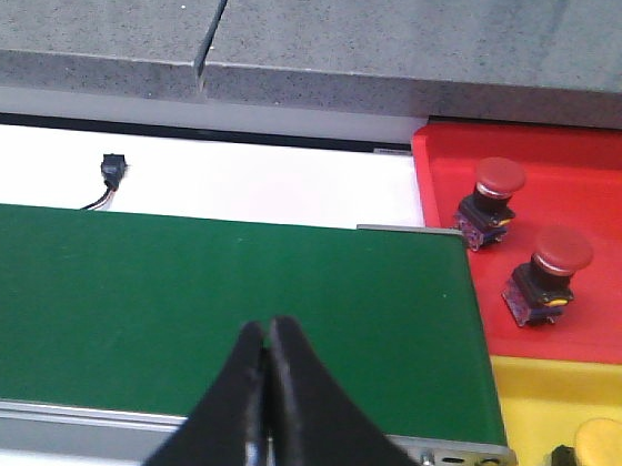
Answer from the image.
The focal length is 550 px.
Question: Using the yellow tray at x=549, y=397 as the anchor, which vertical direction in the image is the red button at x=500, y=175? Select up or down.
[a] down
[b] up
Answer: b

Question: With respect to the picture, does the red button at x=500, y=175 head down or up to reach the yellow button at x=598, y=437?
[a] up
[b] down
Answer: b

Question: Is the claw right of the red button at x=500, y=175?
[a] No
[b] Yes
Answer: a

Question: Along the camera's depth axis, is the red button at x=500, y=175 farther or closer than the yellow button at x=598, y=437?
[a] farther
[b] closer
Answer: a

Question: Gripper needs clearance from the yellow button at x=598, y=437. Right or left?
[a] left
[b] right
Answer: a

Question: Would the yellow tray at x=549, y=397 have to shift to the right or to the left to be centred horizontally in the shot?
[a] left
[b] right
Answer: a

